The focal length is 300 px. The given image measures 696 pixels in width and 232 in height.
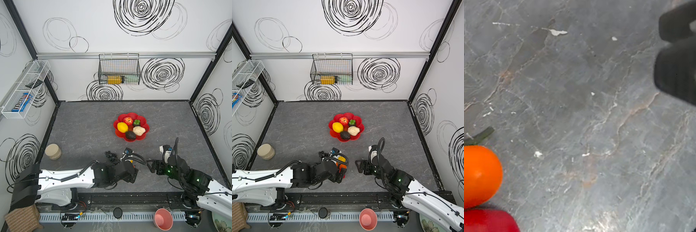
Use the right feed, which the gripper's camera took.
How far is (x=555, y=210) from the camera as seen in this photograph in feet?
0.746

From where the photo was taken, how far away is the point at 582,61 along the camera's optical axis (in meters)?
0.267

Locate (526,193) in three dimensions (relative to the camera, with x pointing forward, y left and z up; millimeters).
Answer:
(221, 41, -53)

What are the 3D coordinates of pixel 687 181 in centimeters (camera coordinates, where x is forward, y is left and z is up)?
(28.3, -8.4, -5.0)

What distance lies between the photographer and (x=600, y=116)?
26.2 cm

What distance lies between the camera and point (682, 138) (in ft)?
0.955

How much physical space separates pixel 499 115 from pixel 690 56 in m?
0.146

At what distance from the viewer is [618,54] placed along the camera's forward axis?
11.20 inches

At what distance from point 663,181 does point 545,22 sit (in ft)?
0.524

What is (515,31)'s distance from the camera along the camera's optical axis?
24.5cm

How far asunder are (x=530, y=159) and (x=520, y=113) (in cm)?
3.4

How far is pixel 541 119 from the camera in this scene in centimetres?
23.8

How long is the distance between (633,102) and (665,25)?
0.301 ft

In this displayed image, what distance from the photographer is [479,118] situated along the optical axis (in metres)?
0.216

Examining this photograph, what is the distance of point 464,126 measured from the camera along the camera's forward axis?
8.28 inches

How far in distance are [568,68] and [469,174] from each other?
0.126m

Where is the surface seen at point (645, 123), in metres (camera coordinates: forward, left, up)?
(0.279, -0.052, -0.005)

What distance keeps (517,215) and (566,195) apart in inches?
1.61
